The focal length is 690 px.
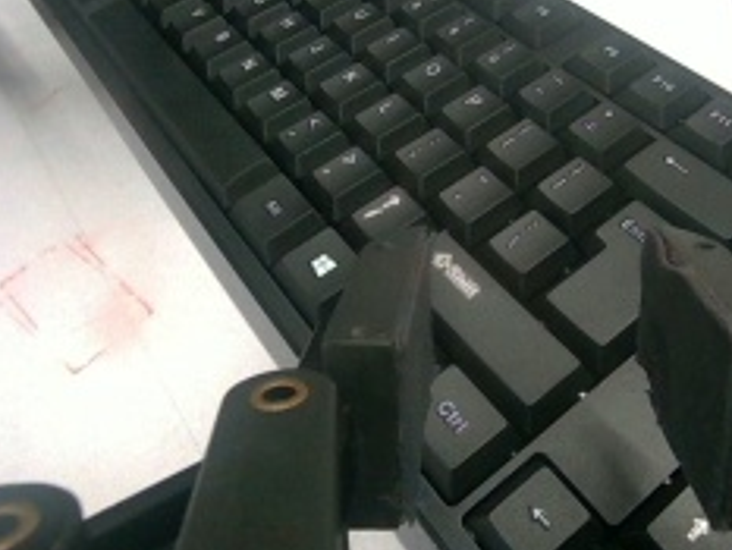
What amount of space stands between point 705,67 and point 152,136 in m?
0.170

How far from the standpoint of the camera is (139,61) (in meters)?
0.224

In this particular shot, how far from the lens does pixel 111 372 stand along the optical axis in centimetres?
17.8

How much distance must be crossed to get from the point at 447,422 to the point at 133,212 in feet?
0.405

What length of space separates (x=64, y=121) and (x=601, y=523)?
211 mm

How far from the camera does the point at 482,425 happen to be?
128 millimetres

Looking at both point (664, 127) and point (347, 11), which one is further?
point (347, 11)

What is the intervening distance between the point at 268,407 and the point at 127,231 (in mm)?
149

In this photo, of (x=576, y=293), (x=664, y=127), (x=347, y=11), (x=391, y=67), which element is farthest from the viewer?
(x=347, y=11)

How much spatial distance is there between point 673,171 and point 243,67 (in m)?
0.128

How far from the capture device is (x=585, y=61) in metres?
0.179

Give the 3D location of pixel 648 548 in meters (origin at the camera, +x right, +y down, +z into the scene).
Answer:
(0.047, 0.046, 0.110)

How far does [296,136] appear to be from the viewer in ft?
0.606

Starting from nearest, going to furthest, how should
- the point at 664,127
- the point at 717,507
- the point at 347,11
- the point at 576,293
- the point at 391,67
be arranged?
the point at 717,507 → the point at 576,293 → the point at 664,127 → the point at 391,67 → the point at 347,11

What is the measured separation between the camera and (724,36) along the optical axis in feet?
0.682

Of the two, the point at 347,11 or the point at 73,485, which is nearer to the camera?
the point at 73,485

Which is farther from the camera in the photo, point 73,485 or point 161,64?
point 161,64

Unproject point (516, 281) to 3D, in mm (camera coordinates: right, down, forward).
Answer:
(33, 1, 146)

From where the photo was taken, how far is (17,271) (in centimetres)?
20.5

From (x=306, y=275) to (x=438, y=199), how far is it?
1.39 inches

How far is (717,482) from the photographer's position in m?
0.072

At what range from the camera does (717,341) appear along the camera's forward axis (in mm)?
70

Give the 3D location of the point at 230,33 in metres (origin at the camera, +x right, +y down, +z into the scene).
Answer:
(-0.042, -0.077, 0.221)
